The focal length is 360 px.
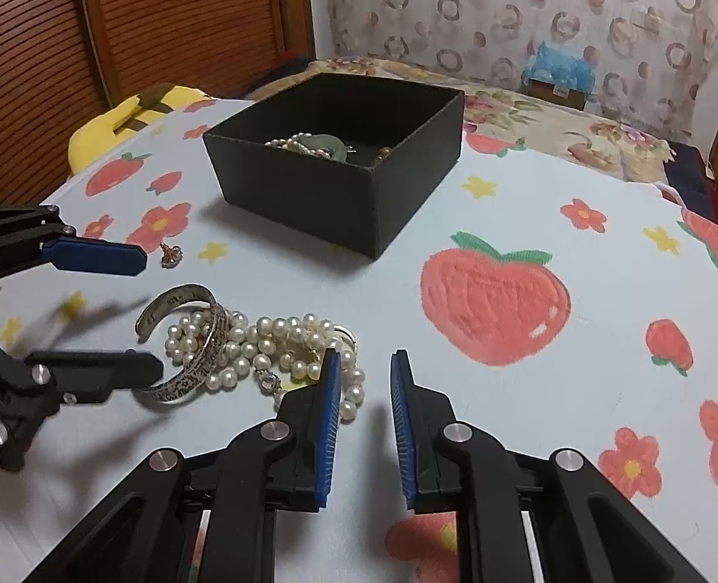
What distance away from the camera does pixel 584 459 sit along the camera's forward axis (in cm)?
6.3

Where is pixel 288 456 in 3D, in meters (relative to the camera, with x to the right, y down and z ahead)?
(-0.016, 0.038, 0.076)

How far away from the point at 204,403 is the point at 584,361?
172 millimetres

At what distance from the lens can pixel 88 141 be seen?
500mm

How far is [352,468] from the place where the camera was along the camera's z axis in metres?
0.125

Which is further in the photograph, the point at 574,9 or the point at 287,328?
the point at 574,9

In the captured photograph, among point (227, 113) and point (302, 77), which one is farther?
point (302, 77)

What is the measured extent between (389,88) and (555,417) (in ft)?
0.787

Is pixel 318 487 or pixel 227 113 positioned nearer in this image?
pixel 318 487

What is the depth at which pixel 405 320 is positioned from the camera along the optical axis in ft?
0.550

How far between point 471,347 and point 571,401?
5.2cm

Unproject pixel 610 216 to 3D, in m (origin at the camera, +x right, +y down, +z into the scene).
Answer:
(0.175, -0.050, 0.205)

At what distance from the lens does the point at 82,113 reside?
0.646m

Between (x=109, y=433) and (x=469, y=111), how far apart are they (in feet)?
3.760

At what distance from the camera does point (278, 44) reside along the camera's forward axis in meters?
1.111

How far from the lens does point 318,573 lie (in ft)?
0.325

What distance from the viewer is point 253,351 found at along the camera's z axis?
6.06 inches

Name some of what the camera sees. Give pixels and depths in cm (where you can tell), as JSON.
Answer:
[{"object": "bangle", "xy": [191, 341]}, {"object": "pearls", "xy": [279, 347], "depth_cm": 15.2}]
